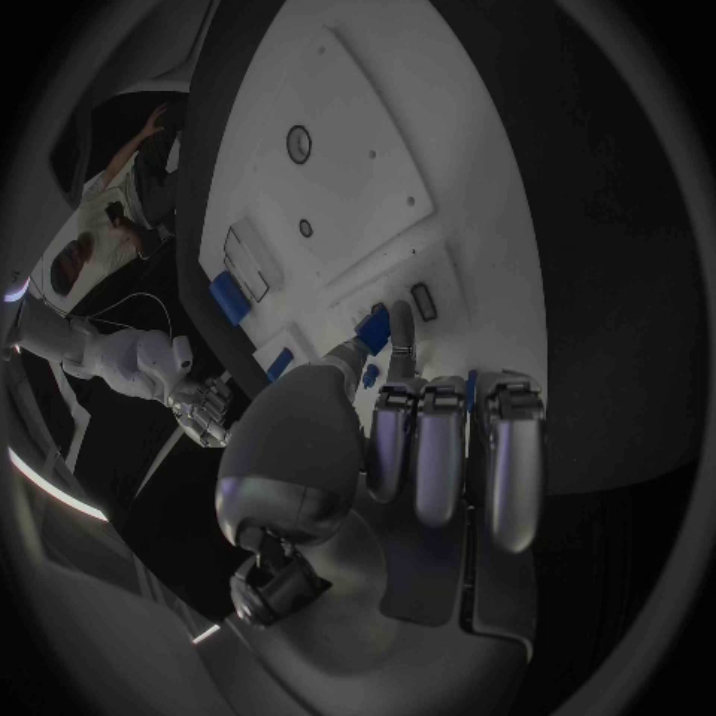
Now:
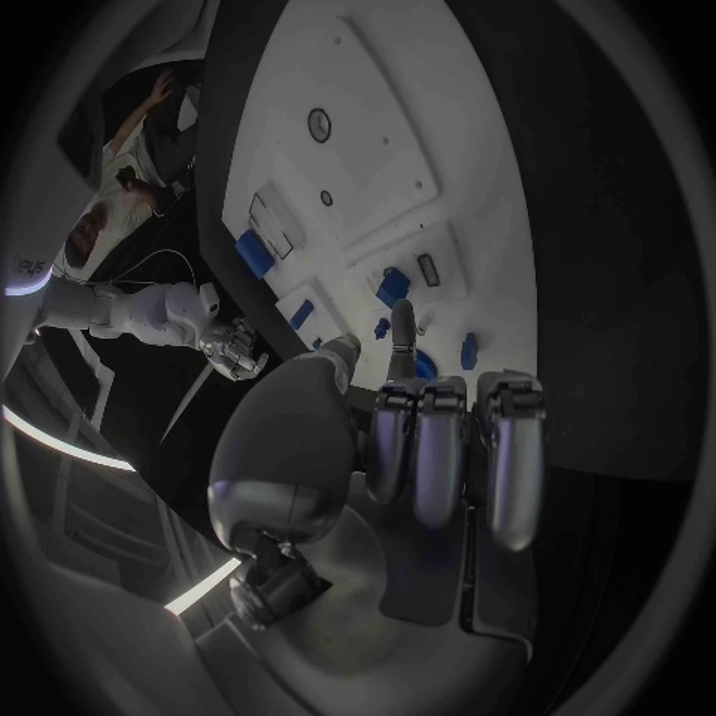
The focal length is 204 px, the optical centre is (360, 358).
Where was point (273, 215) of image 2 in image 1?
[248, 251]
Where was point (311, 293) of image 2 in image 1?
[289, 340]
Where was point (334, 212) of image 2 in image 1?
[315, 244]
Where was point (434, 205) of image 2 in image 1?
[428, 224]
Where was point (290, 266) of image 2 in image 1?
[267, 310]
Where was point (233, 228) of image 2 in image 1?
[208, 269]
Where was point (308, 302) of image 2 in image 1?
[286, 350]
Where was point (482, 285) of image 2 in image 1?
[484, 313]
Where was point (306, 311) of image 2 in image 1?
[285, 360]
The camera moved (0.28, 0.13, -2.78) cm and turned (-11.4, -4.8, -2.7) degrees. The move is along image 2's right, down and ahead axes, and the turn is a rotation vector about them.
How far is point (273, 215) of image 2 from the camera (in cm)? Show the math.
Same point in image 1: (248, 251)
Lens distortion: too large to triangulate
Depth by eye ≈ 18.9 cm
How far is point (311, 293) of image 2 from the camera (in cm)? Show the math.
Same point in image 1: (289, 340)
Lens distortion: too large to triangulate
Depth by eye ≈ 26.4 cm
